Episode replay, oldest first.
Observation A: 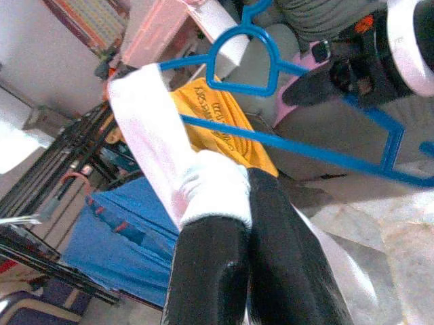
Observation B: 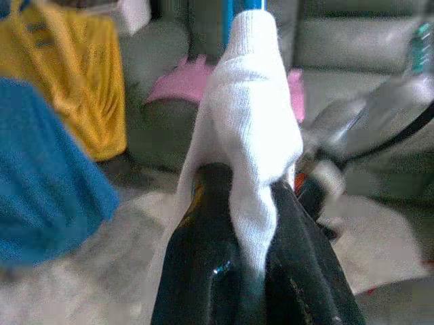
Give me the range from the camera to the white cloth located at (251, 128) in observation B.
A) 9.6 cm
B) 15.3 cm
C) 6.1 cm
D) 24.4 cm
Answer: C
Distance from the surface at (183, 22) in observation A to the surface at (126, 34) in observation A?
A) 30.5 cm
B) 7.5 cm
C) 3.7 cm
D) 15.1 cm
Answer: A
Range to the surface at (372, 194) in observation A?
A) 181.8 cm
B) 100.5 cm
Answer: B
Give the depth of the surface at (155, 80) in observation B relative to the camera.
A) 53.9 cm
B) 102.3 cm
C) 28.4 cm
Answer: B
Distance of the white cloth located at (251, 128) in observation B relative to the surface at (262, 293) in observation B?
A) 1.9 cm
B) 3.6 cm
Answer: B
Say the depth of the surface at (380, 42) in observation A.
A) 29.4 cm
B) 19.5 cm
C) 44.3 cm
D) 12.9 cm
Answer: B
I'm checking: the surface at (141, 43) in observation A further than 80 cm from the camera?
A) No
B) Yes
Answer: B
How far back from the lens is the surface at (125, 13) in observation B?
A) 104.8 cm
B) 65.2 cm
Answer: A
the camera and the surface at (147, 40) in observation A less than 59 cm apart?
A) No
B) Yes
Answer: A
